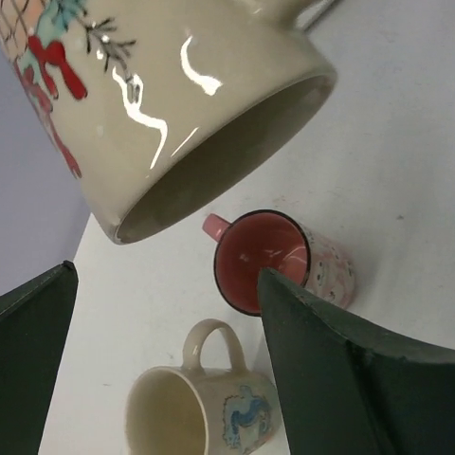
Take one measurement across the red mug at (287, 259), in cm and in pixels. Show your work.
Real size ≈ 12.1 cm
Edges: (213, 266), (345, 254)
Size in pixels = √((345 - 213)² + (266 - 254)²) = 133 px
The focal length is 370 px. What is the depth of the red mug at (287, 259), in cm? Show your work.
Depth = focal length · real size / size in pixels = 370 · 12.1 / 133 = 33.7 cm
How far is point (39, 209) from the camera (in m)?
0.617
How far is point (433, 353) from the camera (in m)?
0.067
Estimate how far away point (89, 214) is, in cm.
68.9
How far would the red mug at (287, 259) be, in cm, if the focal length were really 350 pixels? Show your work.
Depth = focal length · real size / size in pixels = 350 · 12.1 / 133 = 31.8 cm
